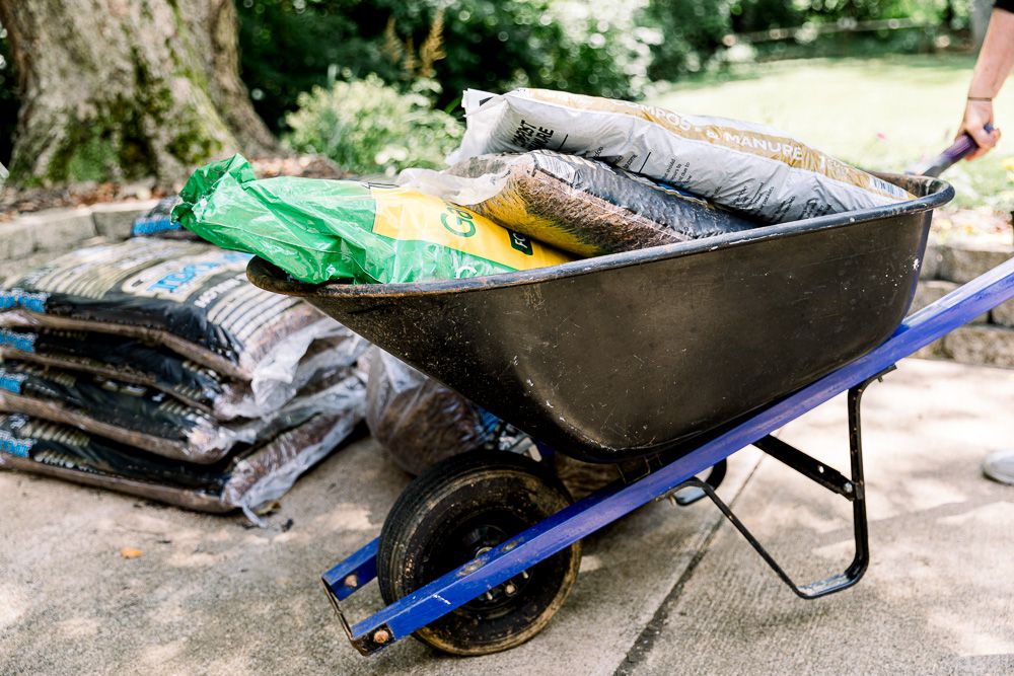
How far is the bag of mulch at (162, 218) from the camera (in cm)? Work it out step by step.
Endpoints: (131, 234), (196, 236)
Real size ~ 24.5 cm
Size in the image = sqrt((196 - 131)**2 + (236 - 234)**2) = 65 px
Focal length ~ 880 px
Distance from the camera = focal length * real size / size in the image = 880 * 24.5 / 65 = 331.7 cm
